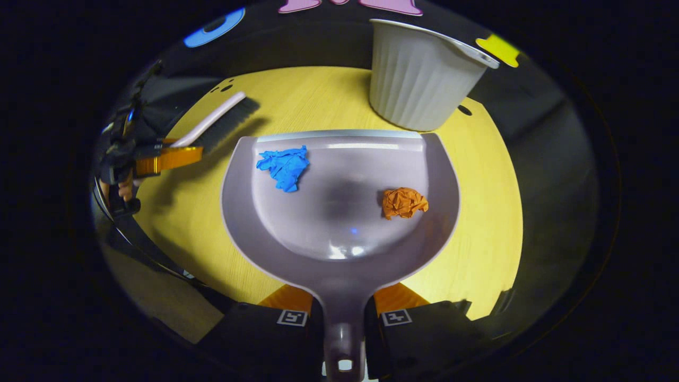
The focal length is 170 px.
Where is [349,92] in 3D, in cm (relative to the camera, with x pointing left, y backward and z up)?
(-2.2, -33.5, 27.6)

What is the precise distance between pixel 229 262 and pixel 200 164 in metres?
0.243

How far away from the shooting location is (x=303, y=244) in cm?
15.0

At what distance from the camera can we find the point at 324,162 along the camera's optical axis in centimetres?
17.4

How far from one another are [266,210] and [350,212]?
3.34 inches

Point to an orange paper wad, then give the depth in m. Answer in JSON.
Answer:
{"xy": [404, 202], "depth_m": 0.150}

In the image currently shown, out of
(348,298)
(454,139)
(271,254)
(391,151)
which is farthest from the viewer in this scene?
(454,139)

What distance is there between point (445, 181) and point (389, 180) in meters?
0.058

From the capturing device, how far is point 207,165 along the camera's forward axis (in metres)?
0.271

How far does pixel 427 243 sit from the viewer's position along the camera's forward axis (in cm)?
12.5

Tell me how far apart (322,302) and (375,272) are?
2.01 inches

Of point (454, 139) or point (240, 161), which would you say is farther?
point (454, 139)

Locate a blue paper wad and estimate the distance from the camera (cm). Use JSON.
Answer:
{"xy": [284, 165], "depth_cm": 16.6}

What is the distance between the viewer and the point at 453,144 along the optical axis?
27.1 centimetres

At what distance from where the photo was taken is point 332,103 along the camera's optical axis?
0.319 m

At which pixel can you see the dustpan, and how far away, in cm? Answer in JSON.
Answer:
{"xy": [339, 265], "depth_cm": 13.6}

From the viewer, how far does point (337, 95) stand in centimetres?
33.0

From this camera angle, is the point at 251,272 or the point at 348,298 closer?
the point at 348,298

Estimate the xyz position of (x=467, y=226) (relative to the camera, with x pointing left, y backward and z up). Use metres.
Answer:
(-0.214, -0.226, -0.060)

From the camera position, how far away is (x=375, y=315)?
6.9cm
